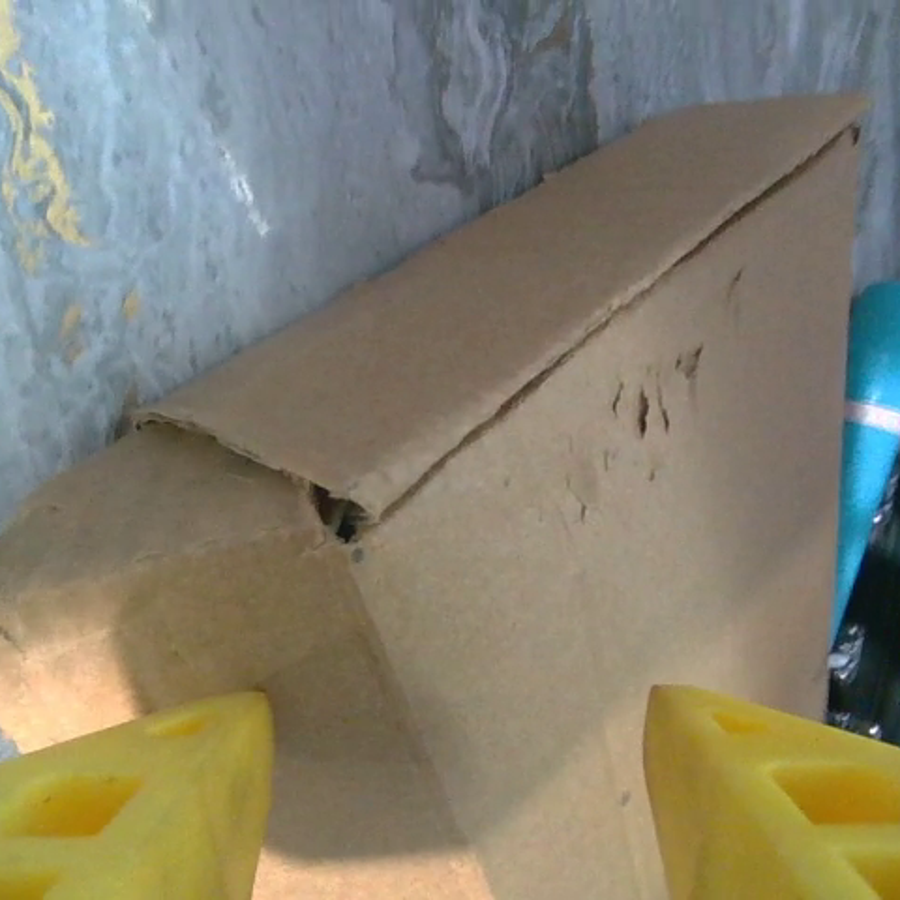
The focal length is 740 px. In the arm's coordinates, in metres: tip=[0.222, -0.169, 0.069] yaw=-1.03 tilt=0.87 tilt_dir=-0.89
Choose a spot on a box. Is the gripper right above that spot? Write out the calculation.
Box: at (584, 507)
Where the gripper would land: (452, 728)
Offset right in the picture ≈ 0.027 m
Offset up in the picture ≈ 0.022 m
Picture right, in the arm's axes = (cos(yaw), sin(yaw)) = (cos(-1.03), sin(-1.03)) = (0.515, -0.857)
Picture up, in the arm's axes = (-sin(yaw), cos(yaw)) = (0.857, 0.515)
Move = offset right * picture right + offset up * picture up = 0.027 * (0.515, -0.857) + 0.022 * (0.857, 0.515) = (0.033, -0.012) m
Target = tip + move = (0.222, -0.169) + (0.033, -0.012) = (0.255, -0.181) m
Length of the move = sqrt(0.033^2 + (-0.012)^2) = 0.035 m
Lined up (within 0.02 m)? 0.035 >= 0.02, so no
